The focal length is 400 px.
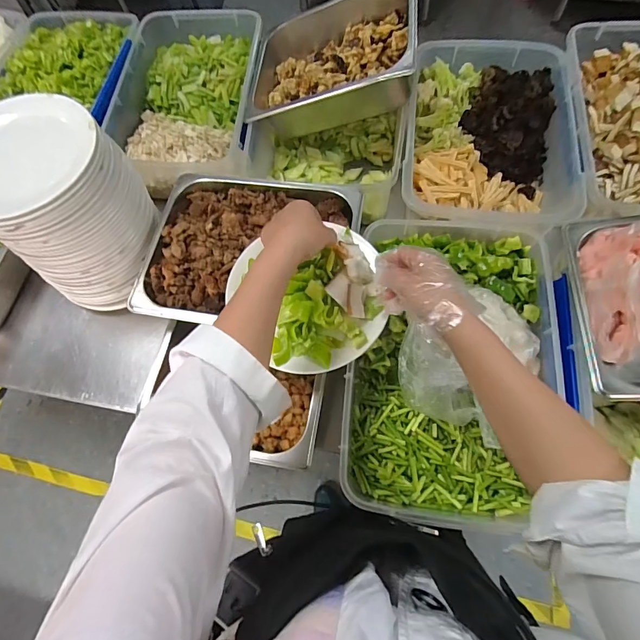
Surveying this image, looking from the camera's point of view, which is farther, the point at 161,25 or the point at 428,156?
the point at 161,25

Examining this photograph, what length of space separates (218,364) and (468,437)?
409mm

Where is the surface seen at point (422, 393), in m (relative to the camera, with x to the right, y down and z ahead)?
(0.124, 0.089, 0.494)

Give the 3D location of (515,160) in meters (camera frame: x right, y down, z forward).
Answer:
(0.365, -0.298, 0.746)

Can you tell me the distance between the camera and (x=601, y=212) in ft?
2.312

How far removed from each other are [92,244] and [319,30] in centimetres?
61.8

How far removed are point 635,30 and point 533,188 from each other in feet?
1.170

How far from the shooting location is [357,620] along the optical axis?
240 millimetres

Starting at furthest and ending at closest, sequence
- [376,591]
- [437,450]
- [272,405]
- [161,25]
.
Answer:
[161,25], [437,450], [272,405], [376,591]

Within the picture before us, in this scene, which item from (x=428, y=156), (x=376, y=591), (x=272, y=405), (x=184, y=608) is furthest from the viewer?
(x=428, y=156)

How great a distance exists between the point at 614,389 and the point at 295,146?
2.258 ft

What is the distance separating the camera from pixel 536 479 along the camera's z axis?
342mm

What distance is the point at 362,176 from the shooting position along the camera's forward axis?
0.806 metres

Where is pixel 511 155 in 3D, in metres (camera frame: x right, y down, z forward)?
(0.358, -0.307, 0.745)

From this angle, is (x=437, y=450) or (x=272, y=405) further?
(x=437, y=450)

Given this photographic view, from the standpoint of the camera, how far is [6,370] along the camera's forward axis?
74.1cm

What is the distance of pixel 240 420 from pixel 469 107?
0.720 metres

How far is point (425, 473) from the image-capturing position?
0.557 meters

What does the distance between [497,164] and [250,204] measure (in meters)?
0.467

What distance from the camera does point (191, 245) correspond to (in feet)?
1.959

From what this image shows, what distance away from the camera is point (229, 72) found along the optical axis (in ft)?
2.723

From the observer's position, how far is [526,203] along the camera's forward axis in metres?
0.729

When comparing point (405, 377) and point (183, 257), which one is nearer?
point (405, 377)
